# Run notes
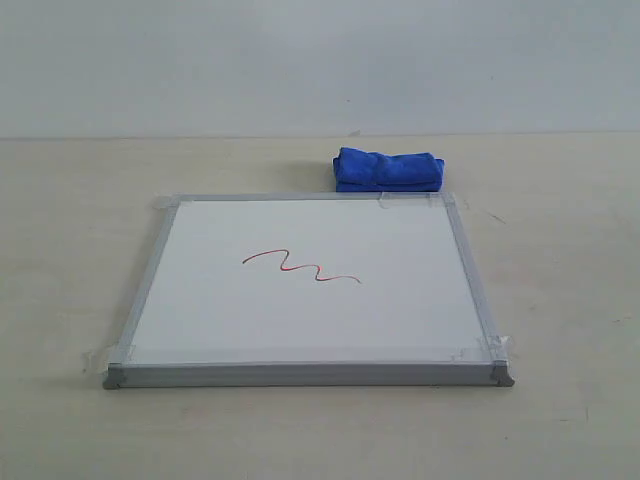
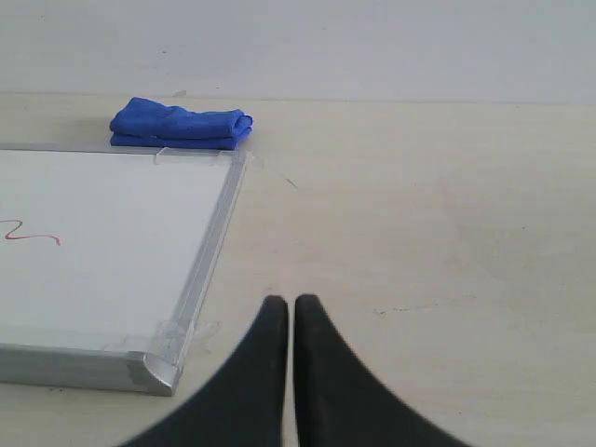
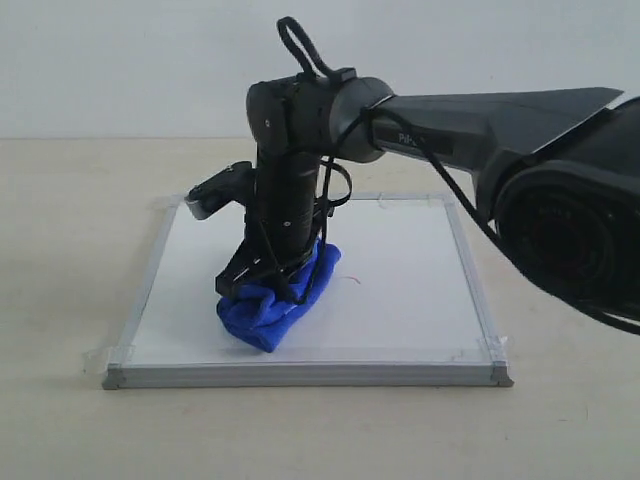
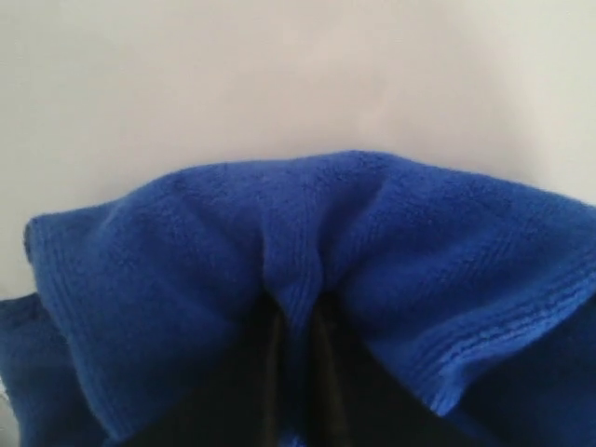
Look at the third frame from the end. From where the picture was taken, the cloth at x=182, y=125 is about 0.53m away.
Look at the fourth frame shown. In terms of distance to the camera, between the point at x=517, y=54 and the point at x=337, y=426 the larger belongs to the point at x=517, y=54.
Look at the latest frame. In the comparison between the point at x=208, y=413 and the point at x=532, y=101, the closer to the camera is the point at x=208, y=413.
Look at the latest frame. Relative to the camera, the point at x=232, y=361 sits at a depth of 0.08m.
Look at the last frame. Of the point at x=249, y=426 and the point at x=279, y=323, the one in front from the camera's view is the point at x=249, y=426.
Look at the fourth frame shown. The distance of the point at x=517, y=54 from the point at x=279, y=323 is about 0.09m.
